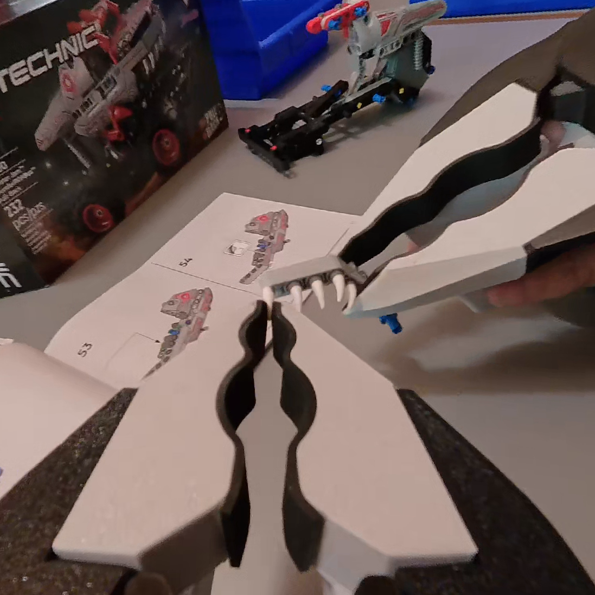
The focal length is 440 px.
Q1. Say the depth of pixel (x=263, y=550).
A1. 16.1 centimetres.

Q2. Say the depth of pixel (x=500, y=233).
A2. 15.5 centimetres.

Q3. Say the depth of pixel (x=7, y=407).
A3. 19.3 centimetres.

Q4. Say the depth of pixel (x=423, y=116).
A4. 42.9 centimetres.

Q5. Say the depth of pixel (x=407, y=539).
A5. 6.3 centimetres.

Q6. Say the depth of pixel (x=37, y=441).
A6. 17.8 centimetres.

